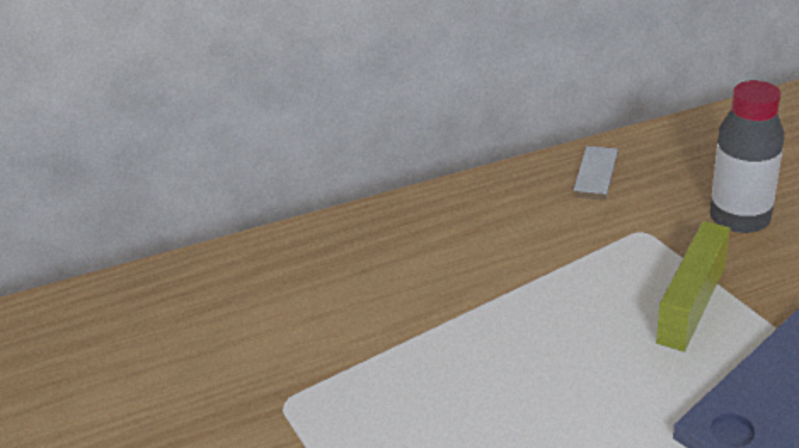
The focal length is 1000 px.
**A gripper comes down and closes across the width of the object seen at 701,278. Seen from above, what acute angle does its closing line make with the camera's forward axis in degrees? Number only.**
59

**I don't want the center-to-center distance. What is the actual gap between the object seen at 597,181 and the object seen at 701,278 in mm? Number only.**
90

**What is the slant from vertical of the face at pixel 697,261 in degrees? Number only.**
90

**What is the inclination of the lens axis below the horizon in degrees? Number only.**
37

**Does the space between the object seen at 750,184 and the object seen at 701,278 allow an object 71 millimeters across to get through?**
no

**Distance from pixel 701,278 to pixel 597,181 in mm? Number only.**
156

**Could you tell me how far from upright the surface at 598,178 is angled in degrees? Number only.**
89

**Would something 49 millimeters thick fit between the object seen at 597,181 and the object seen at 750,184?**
yes

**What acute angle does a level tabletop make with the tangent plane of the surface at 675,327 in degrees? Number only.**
90

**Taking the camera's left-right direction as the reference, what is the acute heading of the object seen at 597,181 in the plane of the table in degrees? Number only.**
72

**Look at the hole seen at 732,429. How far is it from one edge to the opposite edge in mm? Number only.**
23

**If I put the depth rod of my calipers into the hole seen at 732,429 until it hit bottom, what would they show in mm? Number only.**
5

